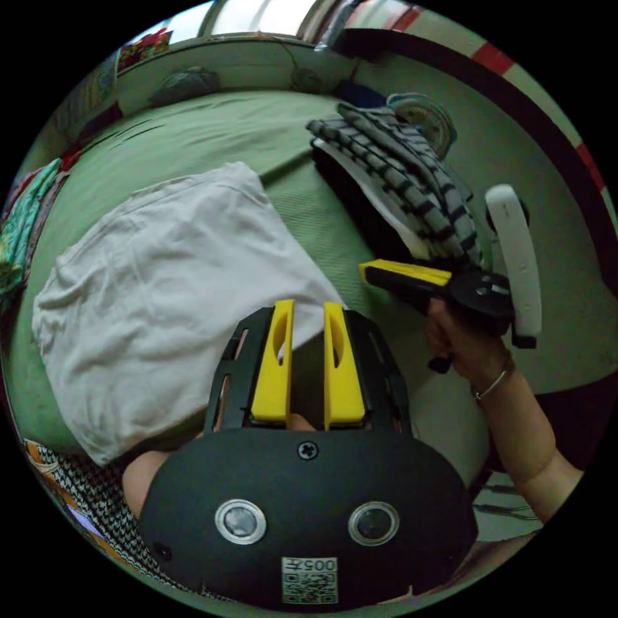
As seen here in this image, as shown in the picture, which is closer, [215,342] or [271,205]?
[215,342]

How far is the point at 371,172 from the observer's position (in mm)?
224

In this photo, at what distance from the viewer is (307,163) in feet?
1.191

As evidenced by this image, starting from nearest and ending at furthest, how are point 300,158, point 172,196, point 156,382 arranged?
point 156,382, point 172,196, point 300,158

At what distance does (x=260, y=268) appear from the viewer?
0.270 meters

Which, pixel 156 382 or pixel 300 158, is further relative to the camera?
pixel 300 158

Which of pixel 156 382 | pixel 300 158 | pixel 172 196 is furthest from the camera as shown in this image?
pixel 300 158

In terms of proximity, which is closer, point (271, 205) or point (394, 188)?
point (394, 188)

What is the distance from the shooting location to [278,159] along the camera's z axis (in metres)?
0.339

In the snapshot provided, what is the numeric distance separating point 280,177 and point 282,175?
11 millimetres

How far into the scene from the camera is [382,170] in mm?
206

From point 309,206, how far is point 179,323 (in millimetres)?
322

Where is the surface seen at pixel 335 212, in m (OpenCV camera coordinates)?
(0.051, -0.219, 0.349)

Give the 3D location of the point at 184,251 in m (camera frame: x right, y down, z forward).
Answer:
(-0.209, -0.104, 0.242)

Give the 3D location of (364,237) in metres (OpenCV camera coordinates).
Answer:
(0.111, -0.164, 0.354)

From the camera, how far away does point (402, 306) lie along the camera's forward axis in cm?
34.6

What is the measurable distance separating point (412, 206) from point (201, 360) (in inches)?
14.12

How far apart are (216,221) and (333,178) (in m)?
0.271

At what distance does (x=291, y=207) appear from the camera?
322 mm

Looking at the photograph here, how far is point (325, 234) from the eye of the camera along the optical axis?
0.330 m

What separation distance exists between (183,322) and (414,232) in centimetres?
35.9

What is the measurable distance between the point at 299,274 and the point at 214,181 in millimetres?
282

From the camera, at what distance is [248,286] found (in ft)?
0.840
